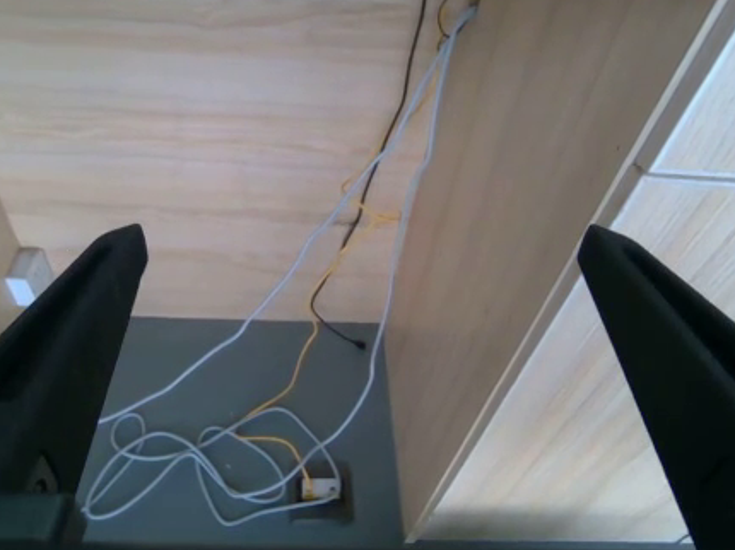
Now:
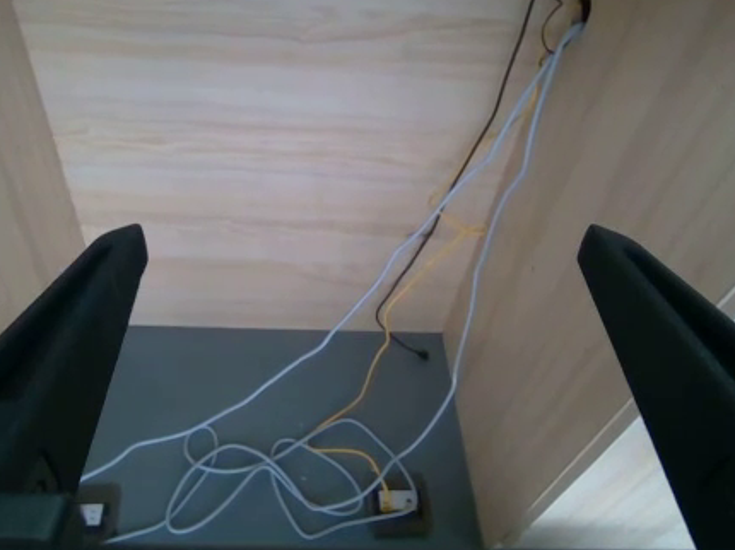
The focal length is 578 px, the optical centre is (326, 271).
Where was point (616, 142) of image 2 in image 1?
[494, 125]
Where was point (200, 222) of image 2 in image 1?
[125, 210]
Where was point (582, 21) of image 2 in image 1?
[475, 4]
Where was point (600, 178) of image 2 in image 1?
[484, 162]
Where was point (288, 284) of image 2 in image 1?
[221, 273]
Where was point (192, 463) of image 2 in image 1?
[117, 450]
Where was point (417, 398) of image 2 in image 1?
[350, 388]
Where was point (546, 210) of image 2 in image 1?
[449, 197]
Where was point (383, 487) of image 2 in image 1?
[305, 475]
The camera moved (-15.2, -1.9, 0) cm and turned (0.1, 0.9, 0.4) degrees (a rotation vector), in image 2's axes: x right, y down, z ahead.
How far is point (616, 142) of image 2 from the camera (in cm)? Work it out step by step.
In image 1: (494, 125)
Lens distortion: small
With the camera's turn undone = (494, 125) rotated by (-0.1, -0.9, -0.4) degrees = (483, 126)
Parallax in x = 483 − 616 = -133 px
Pixels from centre = 483 − 326 = 157 px
Depth = (focal length × move right − pixels from centre × move ahead) / parallax = (578 × (-15.2) − 157 × 0) / (-133) = (-8785.6 − 0) / (-133) = -8785.6 / (-133) = 66.1 cm
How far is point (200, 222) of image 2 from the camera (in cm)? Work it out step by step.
In image 1: (125, 210)
Lens distortion: small
With the camera's turn undone = (125, 210) rotated by (-0.1, -0.9, -0.4) degrees = (114, 212)
Parallax in x = 114 − 200 = -86 px
Pixels from centre = 114 − 326 = -212 px
Depth = (focal length × move right − pixels from centre × move ahead) / parallax = (578 × (-15.2) − (-212) × 0) / (-86) = (-8785.6 − 0) / (-86) = -8785.6 / (-86) = 102.2 cm
